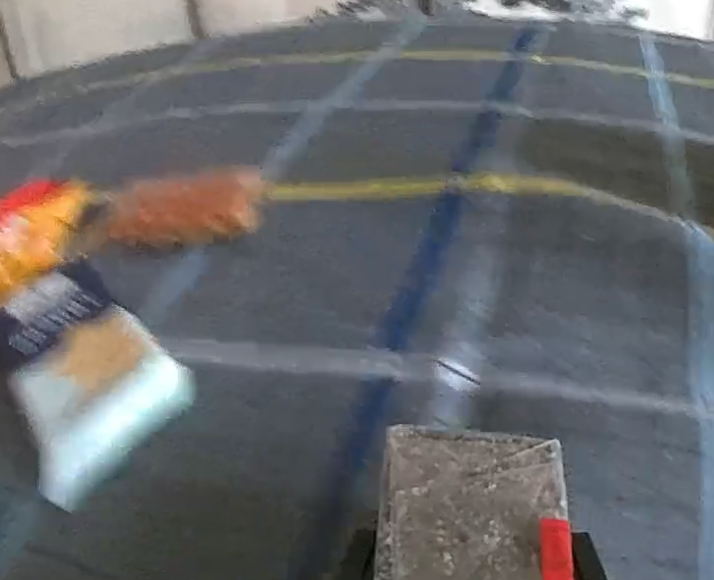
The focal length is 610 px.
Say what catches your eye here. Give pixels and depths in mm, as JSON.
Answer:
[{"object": "snack packets", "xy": [88, 339], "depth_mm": 205}]

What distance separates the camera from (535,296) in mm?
203

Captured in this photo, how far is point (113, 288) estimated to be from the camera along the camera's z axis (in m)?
0.256

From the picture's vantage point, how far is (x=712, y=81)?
1.225ft

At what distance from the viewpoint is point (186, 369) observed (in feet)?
0.675

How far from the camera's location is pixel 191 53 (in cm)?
57.0

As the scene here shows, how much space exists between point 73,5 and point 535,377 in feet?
4.405

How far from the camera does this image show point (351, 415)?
0.176m

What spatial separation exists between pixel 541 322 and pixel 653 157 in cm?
14.9

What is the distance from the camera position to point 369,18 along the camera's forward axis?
100.5cm

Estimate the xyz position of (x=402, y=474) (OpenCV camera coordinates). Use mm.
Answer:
(8, 36, 114)

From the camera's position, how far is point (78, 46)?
3.866 feet

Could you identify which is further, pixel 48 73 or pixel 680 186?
pixel 48 73

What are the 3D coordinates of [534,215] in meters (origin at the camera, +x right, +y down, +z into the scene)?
(0.072, -0.032, 0.241)

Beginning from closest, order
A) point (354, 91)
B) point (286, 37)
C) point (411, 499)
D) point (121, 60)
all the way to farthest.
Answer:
point (411, 499)
point (354, 91)
point (286, 37)
point (121, 60)

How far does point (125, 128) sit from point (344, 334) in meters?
0.315

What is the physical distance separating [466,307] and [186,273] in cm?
12.2

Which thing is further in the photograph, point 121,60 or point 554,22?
point 121,60
